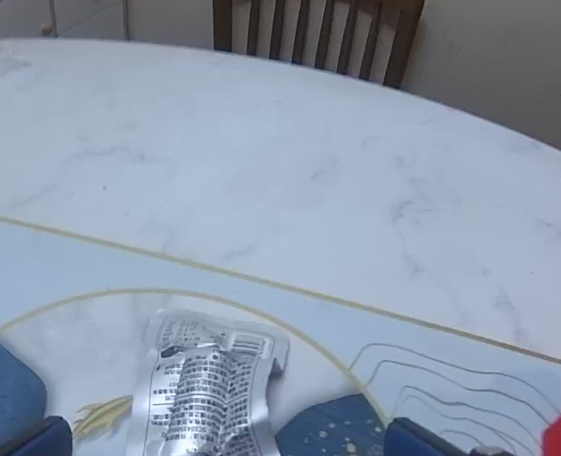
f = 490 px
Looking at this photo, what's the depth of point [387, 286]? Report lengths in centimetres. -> 28.0 centimetres
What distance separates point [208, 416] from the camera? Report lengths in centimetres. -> 18.9 centimetres
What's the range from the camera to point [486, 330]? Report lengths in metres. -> 0.264 metres
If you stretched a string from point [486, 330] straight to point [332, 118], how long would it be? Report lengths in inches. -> 9.2 inches
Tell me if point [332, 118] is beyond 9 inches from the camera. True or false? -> True
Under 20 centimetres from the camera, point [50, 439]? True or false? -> True
